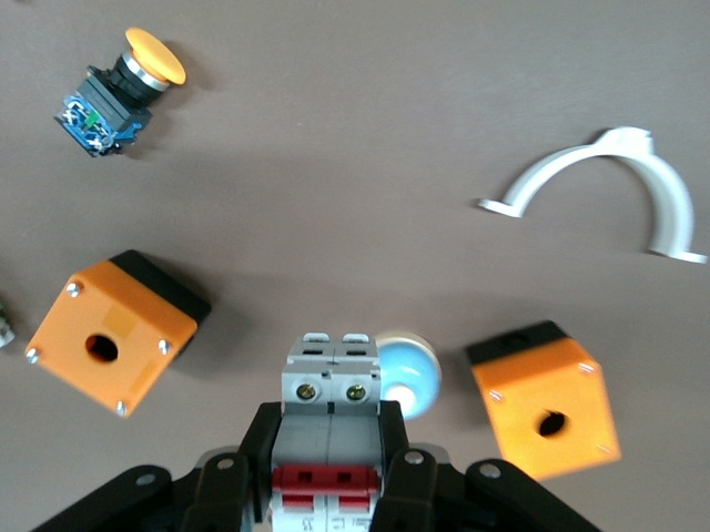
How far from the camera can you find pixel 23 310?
335 mm

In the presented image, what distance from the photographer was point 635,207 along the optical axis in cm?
29.7

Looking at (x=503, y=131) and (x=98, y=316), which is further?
(x=503, y=131)

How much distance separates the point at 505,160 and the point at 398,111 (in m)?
0.079

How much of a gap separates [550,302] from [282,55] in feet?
0.840

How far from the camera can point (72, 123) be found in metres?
0.265

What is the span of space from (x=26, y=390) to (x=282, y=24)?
0.357 meters

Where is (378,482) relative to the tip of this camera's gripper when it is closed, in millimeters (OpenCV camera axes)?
(17, 6, -34)

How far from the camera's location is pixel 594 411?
27.4 cm

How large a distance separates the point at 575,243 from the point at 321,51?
0.219m

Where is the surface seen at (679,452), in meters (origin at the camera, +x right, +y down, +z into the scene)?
(0.268, 0.154, 0.354)

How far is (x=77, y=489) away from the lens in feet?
1.268

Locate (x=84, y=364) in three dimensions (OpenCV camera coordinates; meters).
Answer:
(-0.175, 0.062, 0.272)

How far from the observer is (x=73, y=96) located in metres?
0.260

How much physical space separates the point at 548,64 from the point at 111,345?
0.335m

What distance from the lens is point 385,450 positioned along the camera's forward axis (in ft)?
0.412

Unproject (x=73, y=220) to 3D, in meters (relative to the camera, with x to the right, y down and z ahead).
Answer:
(-0.209, -0.035, 0.313)

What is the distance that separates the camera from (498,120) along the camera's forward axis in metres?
0.283

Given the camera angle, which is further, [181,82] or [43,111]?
[43,111]

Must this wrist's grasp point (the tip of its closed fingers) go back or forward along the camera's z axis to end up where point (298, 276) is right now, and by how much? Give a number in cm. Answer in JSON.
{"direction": "forward", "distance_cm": 15.5}

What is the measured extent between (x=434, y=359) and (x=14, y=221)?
328mm

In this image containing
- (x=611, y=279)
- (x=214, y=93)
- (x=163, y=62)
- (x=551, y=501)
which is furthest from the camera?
(x=611, y=279)

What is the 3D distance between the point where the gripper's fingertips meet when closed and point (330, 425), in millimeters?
16

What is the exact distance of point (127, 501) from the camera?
0.099m

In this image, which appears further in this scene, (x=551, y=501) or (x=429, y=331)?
(x=429, y=331)

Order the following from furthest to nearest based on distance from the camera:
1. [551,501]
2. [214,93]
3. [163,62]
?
[214,93], [163,62], [551,501]

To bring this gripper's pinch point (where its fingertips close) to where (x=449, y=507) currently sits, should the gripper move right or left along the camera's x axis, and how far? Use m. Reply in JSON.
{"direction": "right", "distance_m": 0.033}
